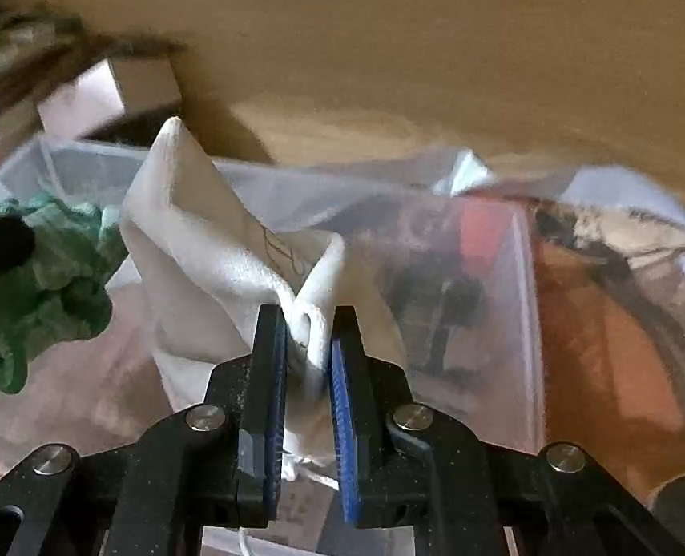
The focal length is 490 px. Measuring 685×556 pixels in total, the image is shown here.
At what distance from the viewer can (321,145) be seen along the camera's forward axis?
1.072ft

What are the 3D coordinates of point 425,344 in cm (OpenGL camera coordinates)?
(4.1, -3.4, -24.6)

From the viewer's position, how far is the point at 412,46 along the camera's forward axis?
0.264 meters

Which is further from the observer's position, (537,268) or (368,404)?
(537,268)

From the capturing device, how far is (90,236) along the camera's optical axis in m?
0.167

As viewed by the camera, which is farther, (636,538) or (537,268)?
(537,268)

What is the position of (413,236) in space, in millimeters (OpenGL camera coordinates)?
(33, 19, -228)

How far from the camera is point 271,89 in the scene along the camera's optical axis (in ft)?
1.000

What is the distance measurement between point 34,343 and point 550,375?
22.7 centimetres

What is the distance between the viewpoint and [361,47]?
27.1 cm

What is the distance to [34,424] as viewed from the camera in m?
0.198

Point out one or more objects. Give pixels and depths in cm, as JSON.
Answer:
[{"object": "white cloth pouch", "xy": [219, 249], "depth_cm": 12.3}]

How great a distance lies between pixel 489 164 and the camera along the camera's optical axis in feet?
1.005

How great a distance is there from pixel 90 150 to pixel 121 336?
0.321 ft

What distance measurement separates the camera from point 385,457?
0.078m

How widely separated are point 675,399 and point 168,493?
25.3cm

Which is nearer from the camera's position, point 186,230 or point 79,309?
point 186,230

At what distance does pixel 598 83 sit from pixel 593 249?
115mm
